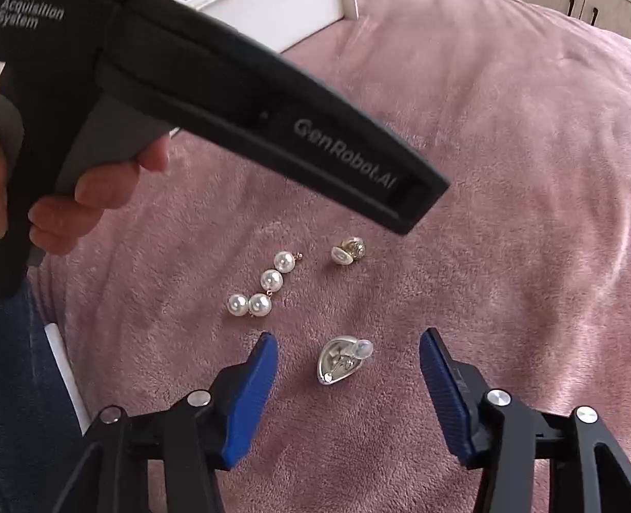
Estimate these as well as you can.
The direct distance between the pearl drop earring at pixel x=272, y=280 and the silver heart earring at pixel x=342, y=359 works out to 0.054 metres.
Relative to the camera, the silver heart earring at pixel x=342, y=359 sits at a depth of 0.137 metres.
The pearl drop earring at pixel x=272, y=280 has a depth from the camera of 0.162 metres.
